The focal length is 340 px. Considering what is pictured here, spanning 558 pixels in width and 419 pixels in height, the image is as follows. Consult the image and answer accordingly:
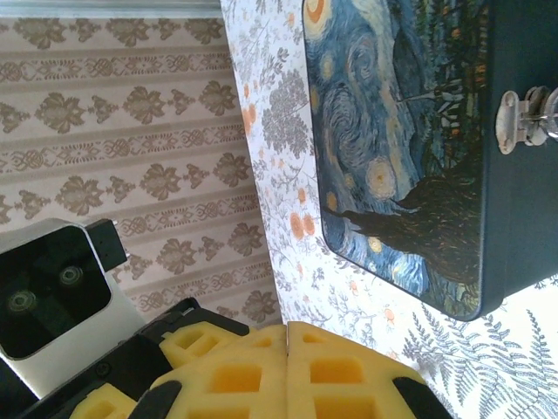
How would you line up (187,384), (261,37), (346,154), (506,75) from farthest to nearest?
(261,37)
(346,154)
(506,75)
(187,384)

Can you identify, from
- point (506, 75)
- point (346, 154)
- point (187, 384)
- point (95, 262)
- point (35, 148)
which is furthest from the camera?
point (35, 148)

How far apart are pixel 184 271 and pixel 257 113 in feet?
1.062

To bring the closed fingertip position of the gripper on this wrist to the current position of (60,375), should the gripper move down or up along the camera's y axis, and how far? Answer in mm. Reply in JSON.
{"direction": "down", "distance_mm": 32}

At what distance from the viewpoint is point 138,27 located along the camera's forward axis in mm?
610

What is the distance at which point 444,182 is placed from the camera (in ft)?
0.473

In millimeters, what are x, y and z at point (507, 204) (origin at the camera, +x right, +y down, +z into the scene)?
(90, -2, 134)

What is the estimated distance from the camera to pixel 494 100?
120mm

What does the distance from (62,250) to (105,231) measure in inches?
1.00

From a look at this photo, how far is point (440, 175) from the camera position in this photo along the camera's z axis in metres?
0.145

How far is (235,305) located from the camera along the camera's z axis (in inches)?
26.83

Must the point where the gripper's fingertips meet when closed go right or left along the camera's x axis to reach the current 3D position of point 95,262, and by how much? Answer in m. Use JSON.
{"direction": "left", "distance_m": 0.080}

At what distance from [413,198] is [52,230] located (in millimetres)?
156

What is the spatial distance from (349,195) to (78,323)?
15.5 cm

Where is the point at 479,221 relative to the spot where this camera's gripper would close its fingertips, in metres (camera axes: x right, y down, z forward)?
(0.077, -0.031, 0.039)

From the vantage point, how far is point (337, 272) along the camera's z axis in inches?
15.84

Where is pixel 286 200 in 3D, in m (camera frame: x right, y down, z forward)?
(0.007, -0.013, 0.500)

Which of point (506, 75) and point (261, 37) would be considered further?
point (261, 37)

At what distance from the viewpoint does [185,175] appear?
2.115 feet

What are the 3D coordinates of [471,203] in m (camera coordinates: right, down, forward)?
(0.075, -0.002, 0.134)

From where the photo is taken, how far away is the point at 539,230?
14.9cm

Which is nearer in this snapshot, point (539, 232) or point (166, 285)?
point (539, 232)

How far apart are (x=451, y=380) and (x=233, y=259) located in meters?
0.473

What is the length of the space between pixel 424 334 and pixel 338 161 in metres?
0.176

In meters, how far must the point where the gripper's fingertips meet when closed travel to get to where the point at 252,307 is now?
0.626

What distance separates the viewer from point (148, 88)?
0.619 meters

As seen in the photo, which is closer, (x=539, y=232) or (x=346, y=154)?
(x=539, y=232)
